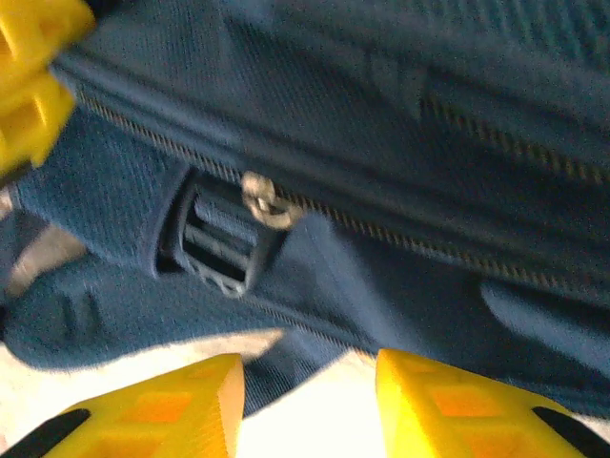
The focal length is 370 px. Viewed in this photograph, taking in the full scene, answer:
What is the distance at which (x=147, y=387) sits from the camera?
0.073 m

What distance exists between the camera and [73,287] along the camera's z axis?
19.3 cm

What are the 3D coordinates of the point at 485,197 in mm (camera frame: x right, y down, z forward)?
(38, -7, 78)

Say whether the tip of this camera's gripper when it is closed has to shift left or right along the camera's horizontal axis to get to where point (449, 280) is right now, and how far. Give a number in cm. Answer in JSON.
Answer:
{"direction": "right", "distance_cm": 4.0}

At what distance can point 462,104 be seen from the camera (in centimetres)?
7.3

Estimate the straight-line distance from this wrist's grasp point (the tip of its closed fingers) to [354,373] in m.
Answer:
0.091

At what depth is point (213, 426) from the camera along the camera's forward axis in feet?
0.224

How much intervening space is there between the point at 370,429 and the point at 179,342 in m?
0.101

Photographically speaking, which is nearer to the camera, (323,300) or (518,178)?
(518,178)

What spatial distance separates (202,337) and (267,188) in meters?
0.126

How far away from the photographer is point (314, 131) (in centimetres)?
8.0

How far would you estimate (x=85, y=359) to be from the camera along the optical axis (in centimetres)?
19.0

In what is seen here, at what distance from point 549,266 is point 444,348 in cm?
4.0

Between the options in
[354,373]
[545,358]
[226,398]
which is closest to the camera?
[226,398]

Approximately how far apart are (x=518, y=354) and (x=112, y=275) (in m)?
0.180

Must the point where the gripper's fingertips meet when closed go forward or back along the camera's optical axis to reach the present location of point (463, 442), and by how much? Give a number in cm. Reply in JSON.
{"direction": "back", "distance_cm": 3.7}

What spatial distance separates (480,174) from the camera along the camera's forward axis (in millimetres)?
78

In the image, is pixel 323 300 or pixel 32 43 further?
pixel 323 300

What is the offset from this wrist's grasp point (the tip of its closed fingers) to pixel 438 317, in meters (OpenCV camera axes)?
(0.037, -0.011, 0.012)

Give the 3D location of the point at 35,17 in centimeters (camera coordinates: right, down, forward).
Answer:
(-5.8, -4.5, 7.9)

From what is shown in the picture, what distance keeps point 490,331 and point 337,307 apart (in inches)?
1.75

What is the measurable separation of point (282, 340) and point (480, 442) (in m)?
0.129

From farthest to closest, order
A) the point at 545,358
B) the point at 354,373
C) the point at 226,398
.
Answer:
the point at 354,373 → the point at 545,358 → the point at 226,398

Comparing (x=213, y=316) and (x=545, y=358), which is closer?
(x=545, y=358)

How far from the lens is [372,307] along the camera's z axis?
0.110m

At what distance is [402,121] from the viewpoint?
0.078m

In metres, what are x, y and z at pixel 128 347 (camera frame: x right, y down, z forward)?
(-0.091, 0.060, 0.188)
